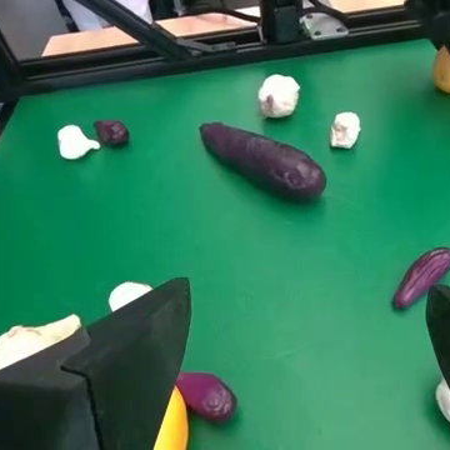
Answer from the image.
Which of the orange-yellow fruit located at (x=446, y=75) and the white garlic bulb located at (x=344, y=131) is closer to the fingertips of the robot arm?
The answer is the white garlic bulb.

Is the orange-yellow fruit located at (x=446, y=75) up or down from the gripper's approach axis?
You'd move up.

